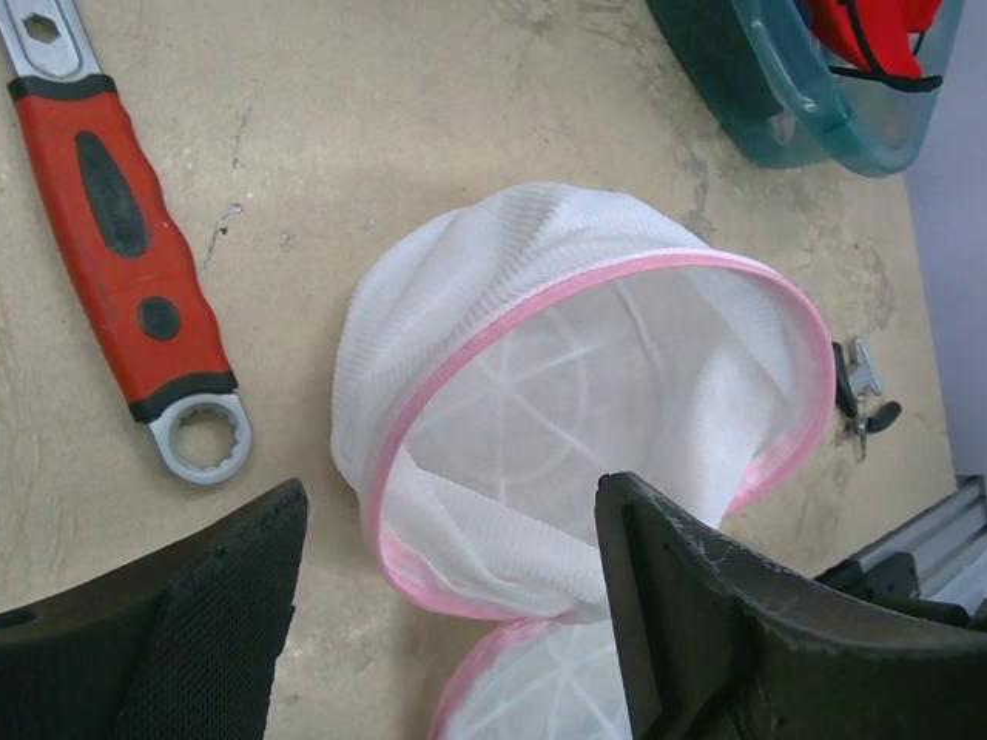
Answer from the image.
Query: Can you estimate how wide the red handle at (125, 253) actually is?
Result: 1.3 in
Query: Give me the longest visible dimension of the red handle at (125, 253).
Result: 4.0 in
